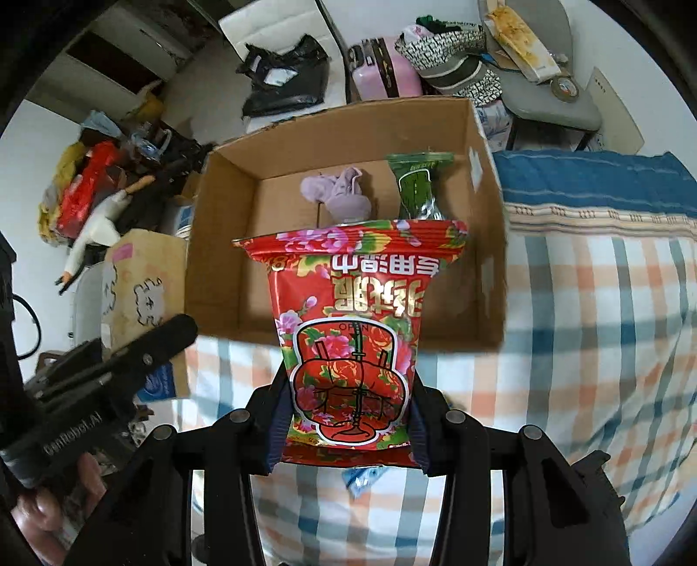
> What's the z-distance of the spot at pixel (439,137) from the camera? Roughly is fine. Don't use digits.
eleven inches
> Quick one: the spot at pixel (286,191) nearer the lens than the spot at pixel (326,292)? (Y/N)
N
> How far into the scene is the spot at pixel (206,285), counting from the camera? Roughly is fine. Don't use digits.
twelve inches
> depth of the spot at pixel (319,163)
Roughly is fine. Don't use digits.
fourteen inches
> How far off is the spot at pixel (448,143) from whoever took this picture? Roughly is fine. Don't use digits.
eleven inches
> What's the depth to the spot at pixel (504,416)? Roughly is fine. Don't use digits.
ten inches
